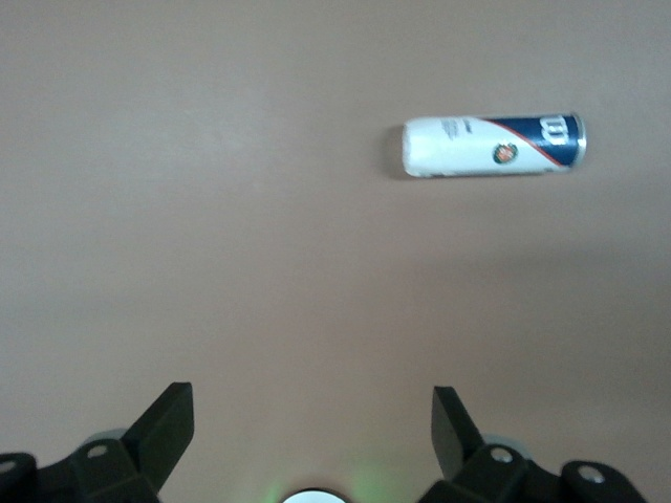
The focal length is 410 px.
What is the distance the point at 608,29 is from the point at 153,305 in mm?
751

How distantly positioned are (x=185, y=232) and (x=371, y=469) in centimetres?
49.7

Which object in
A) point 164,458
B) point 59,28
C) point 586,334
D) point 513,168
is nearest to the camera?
point 164,458

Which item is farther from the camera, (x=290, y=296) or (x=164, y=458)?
(x=290, y=296)

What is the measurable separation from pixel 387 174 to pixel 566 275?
308 mm

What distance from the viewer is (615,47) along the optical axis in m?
0.532

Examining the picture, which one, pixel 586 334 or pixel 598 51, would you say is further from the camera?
pixel 586 334

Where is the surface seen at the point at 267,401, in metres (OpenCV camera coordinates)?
(-0.116, 0.239, 0.665)

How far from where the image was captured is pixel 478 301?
24.22 inches

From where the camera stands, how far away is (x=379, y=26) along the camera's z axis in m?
0.536

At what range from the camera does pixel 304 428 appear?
673mm

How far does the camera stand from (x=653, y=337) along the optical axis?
0.616 metres

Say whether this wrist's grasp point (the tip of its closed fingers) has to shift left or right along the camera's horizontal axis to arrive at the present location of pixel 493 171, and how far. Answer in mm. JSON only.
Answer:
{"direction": "right", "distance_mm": 209}

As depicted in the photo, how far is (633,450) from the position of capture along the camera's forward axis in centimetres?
66.0

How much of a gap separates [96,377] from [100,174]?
33.3 centimetres

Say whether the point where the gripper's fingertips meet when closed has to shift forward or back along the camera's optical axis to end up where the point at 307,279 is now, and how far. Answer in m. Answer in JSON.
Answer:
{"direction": "forward", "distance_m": 0.452}

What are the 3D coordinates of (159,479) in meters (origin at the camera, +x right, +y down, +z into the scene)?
(-0.054, 0.068, 0.122)

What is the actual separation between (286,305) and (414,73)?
37.9 cm

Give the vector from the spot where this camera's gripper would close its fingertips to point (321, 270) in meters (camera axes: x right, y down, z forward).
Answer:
(-0.016, -0.040, 0.449)

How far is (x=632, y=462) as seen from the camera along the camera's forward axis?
0.665 metres

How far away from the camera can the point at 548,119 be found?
499 mm

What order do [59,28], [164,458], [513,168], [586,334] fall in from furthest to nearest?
1. [586,334]
2. [59,28]
3. [513,168]
4. [164,458]

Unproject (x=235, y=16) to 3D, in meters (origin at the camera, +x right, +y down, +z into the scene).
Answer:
(-0.138, -0.320, 0.538)

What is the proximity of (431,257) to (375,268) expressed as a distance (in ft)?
0.275

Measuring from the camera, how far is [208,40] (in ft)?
1.791

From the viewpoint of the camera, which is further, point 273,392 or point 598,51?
point 273,392

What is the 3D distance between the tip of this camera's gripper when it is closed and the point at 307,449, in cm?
58.2
